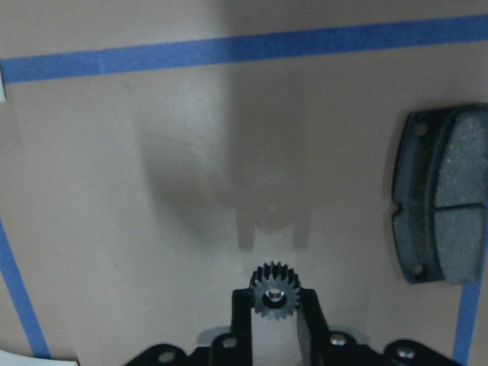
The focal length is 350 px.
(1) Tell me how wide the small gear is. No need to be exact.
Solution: 19 millimetres
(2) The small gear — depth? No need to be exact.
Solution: 147 millimetres
